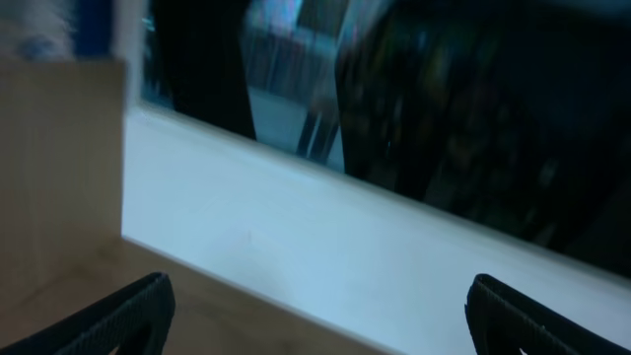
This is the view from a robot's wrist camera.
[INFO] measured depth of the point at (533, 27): 22 inches.
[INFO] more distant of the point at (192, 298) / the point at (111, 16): The point at (192, 298).
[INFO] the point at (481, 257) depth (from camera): 26 inches.
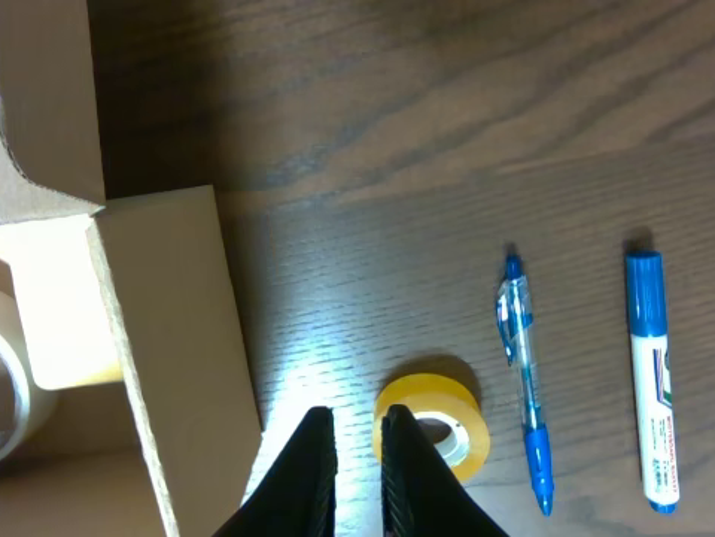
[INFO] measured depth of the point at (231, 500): 8 inches.
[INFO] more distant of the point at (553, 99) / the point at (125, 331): The point at (553, 99).
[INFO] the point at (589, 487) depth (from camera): 10 inches.
